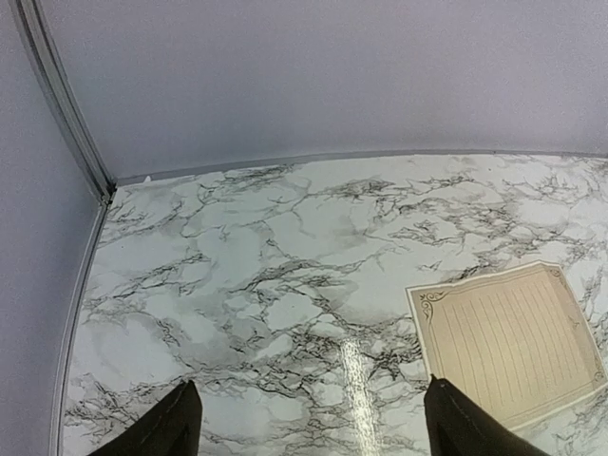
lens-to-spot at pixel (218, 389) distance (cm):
28
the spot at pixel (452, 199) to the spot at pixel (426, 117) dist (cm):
15
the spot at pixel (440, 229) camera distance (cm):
40
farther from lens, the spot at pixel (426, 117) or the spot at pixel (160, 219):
spot at pixel (426, 117)
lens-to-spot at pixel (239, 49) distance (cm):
37
